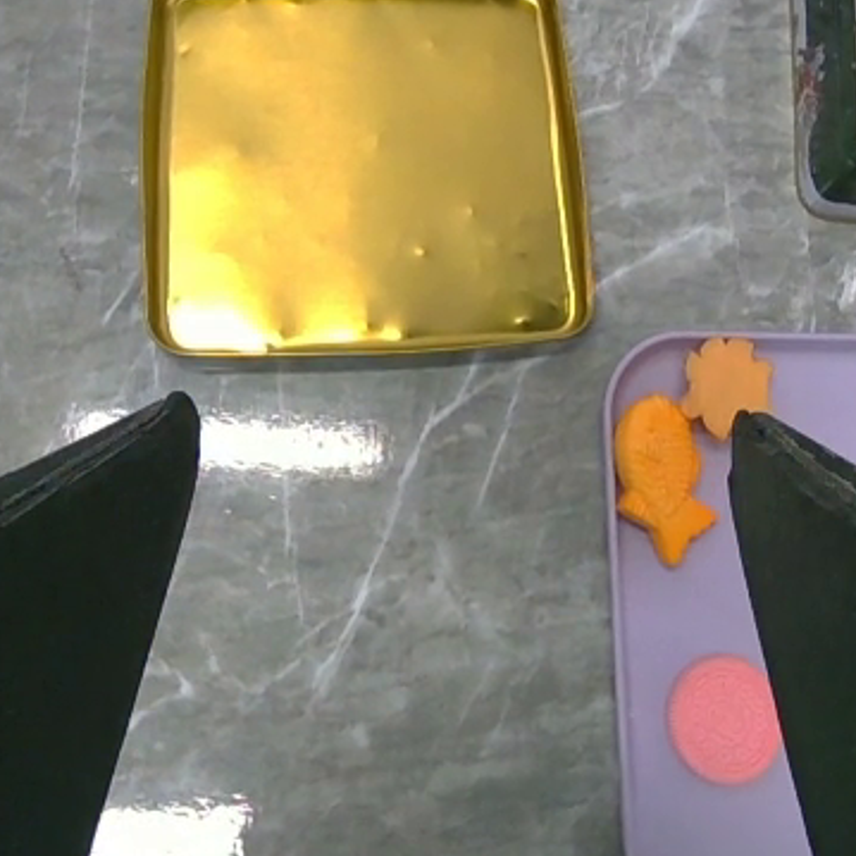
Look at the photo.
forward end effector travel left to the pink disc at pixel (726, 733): 0.018 m
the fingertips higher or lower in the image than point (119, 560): Higher
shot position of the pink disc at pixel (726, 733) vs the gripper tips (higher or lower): Lower
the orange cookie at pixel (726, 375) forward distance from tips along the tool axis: 0.137 m
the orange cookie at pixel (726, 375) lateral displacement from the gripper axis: Right: 0.094 m
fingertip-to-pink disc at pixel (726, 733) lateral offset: Right: 0.089 m
